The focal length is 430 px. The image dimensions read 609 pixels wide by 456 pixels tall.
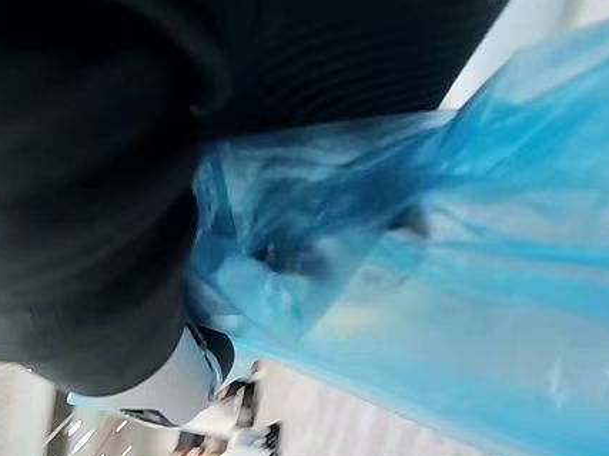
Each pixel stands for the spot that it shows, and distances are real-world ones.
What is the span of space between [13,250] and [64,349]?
0.187 ft

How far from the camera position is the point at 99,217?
0.136 metres

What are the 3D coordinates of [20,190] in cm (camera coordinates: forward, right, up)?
(12.1, -8.4, 1.2)

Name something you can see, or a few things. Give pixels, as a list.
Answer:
- bag [485,255]

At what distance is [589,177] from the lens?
0.186 m

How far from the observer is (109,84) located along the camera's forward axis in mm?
125

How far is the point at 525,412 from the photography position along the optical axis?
15.7 cm

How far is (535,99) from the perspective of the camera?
0.205 metres

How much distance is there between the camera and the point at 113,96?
0.127 metres

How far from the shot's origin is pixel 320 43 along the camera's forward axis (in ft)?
0.596

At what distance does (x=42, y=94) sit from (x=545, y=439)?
0.189m

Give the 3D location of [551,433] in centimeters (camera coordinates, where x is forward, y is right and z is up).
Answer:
(15.1, 8.3, -7.0)

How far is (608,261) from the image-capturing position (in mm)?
185

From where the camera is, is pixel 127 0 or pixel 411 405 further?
pixel 411 405

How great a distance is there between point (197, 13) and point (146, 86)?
27 millimetres

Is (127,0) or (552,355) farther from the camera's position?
(552,355)

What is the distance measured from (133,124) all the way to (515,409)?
0.538ft
